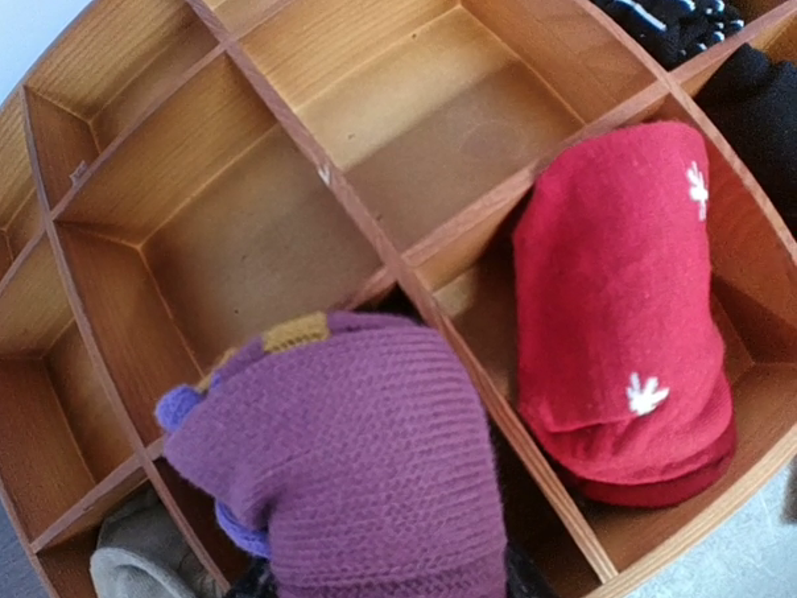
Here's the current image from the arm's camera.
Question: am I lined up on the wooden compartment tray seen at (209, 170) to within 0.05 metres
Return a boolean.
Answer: false

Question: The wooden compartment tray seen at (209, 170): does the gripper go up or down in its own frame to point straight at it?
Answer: up

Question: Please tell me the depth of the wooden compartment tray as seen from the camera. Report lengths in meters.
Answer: 0.149 metres

